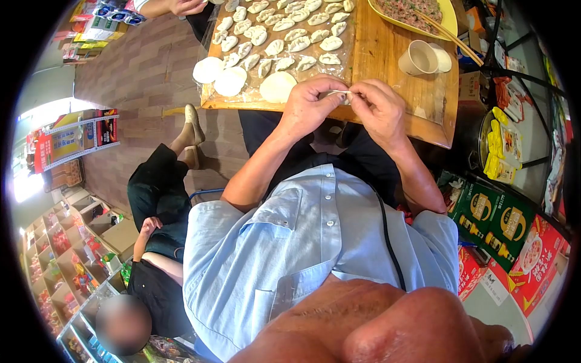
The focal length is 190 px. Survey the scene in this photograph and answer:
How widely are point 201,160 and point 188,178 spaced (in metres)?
0.197

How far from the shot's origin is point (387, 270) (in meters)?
0.195

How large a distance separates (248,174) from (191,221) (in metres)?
0.146

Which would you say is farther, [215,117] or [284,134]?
[215,117]

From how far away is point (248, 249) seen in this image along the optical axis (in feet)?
0.771

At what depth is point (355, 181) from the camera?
41.8 centimetres

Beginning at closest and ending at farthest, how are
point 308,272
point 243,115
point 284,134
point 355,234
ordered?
point 308,272 < point 355,234 < point 284,134 < point 243,115

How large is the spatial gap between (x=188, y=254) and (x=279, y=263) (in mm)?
153

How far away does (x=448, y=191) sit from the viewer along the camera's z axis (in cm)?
74.0

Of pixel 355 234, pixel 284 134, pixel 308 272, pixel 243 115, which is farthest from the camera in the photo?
pixel 243 115

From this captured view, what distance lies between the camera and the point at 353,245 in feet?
0.724

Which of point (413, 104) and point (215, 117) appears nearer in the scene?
point (413, 104)

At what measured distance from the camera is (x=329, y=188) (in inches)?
14.33

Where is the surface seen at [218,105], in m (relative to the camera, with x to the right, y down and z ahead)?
(-0.191, -0.199, 0.408)

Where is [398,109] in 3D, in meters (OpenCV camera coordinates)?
(0.150, -0.109, 0.222)

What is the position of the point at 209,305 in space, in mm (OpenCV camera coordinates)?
(-102, 144, 171)

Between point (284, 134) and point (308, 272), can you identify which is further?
point (284, 134)

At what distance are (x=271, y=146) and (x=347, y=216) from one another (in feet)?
0.546

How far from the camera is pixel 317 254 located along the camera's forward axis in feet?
0.711

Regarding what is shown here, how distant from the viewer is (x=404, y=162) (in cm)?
28.5

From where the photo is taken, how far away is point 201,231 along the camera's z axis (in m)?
0.281

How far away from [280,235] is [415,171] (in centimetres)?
26.6

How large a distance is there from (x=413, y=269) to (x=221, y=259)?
0.855 ft
